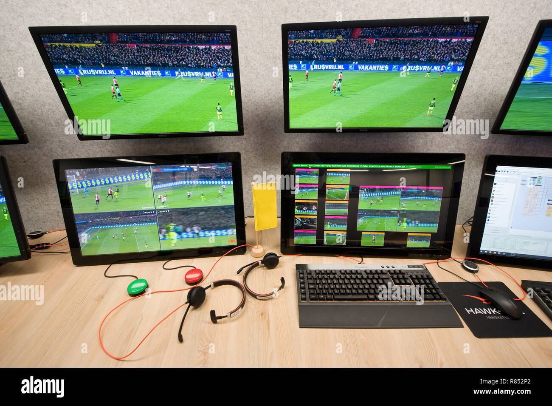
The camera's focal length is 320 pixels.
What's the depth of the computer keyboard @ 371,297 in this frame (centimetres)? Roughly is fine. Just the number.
89
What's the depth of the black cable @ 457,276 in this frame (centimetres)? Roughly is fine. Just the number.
99
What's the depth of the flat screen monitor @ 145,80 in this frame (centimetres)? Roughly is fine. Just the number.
94
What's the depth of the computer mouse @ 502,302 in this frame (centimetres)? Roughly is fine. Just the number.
86
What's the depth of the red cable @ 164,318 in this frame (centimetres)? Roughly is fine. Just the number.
85
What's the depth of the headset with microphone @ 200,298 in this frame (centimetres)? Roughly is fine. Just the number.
88
